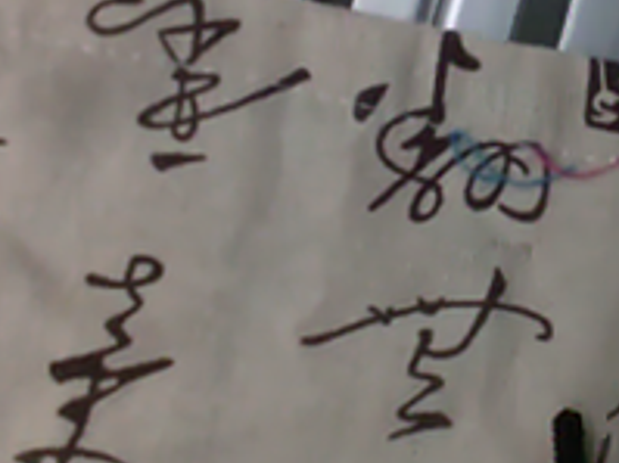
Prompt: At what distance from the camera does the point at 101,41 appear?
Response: About 0.262 m

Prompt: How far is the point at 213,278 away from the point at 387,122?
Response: About 0.043 m

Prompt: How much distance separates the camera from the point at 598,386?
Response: About 0.258 m

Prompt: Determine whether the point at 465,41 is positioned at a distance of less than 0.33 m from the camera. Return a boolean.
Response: True

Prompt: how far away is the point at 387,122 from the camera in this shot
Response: About 0.259 m

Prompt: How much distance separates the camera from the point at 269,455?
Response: About 0.266 m

